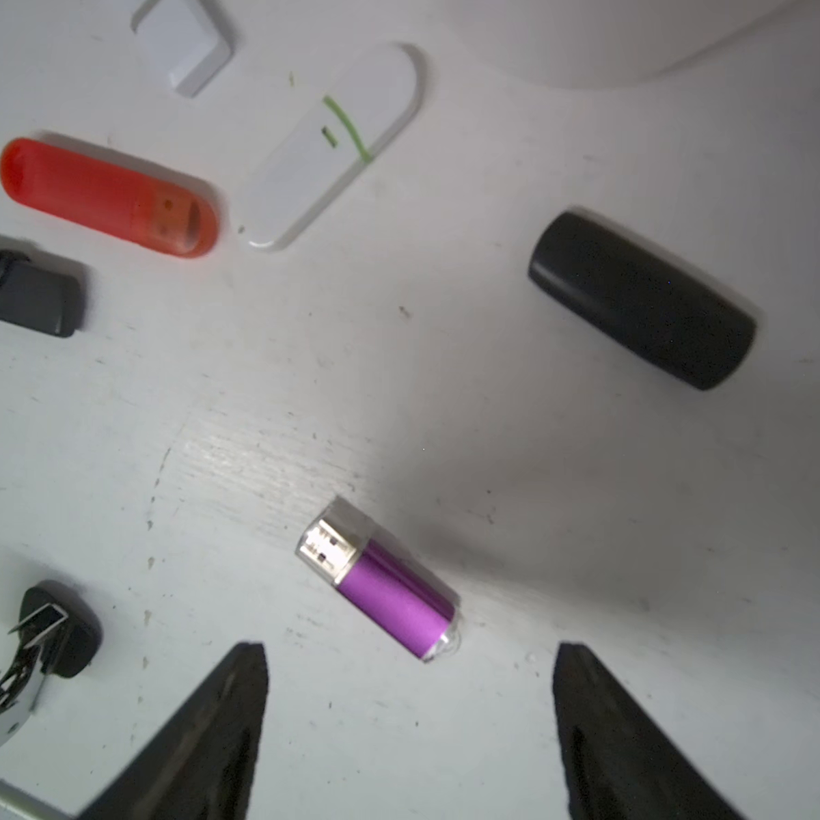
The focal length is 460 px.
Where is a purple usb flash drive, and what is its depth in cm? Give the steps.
Position in the image: (339, 548)
Edge pixels: (361, 610), (403, 563)
Apparent size = sqrt((403 - 361)^2 + (610 - 563)^2) = 63 px
True size: about 1.7 cm
Depth = focal length * true size / apparent size = 460 * 1.7 / 63 = 12.4 cm
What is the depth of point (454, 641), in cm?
13.8
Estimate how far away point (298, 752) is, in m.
0.15
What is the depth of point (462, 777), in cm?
14.6
